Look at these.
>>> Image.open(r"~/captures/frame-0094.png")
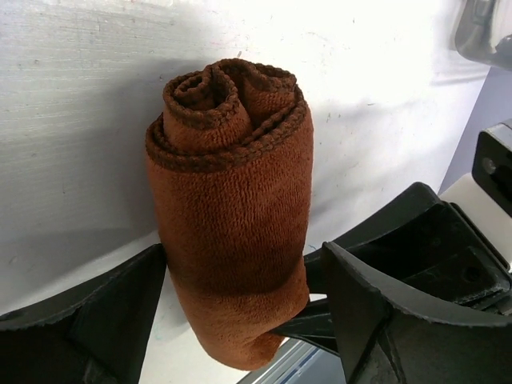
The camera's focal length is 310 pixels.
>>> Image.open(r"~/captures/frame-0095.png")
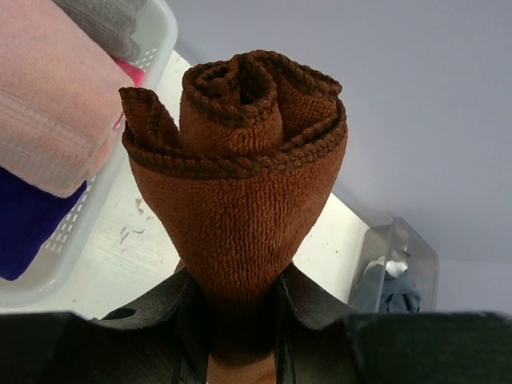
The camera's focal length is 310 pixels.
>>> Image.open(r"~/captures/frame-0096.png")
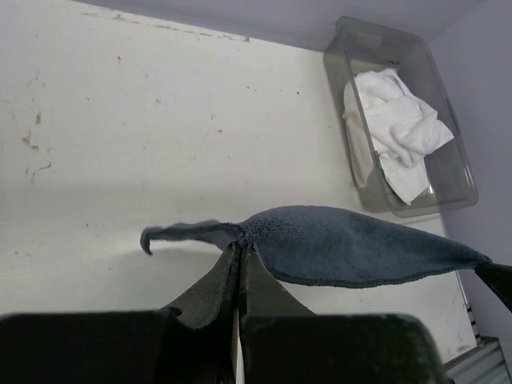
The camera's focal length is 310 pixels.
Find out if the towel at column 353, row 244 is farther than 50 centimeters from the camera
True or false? false
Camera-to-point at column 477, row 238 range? roughly 73.0 centimeters
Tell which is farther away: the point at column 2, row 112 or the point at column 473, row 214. the point at column 473, row 214
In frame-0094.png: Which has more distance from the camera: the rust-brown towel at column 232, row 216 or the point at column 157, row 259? the point at column 157, row 259
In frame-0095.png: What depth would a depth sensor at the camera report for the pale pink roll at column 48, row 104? roughly 18.8 centimeters
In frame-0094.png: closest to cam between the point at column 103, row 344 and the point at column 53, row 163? the point at column 103, row 344
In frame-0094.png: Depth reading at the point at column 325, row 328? roughly 17.3 centimeters
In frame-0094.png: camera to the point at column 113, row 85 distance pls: roughly 11.9 centimeters
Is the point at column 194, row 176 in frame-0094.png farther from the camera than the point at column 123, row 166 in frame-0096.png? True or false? false
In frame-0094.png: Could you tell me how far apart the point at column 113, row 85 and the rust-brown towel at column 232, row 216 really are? roughly 6.9 centimeters
